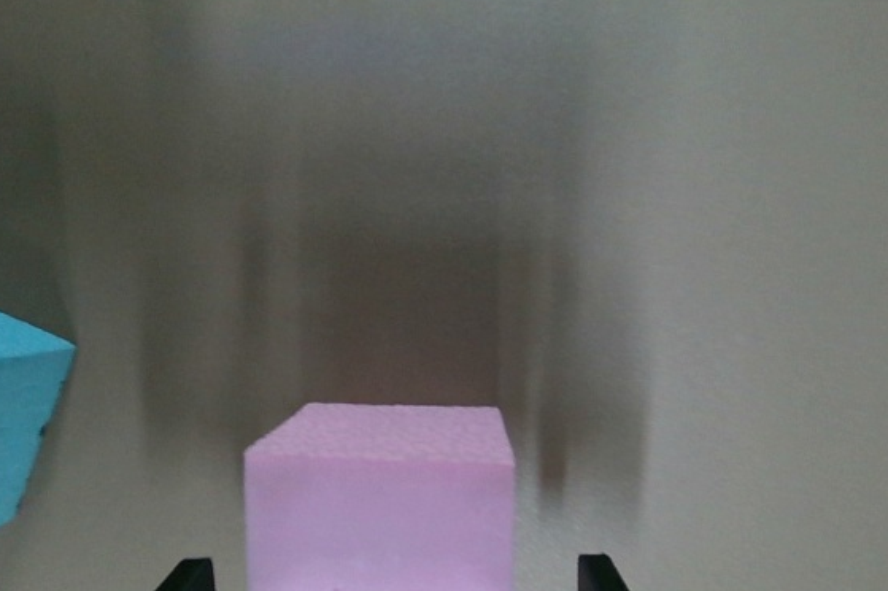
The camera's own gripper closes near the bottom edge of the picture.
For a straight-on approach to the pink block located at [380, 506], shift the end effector 0 cm left and 3 cm up.
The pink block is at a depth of 13 cm.
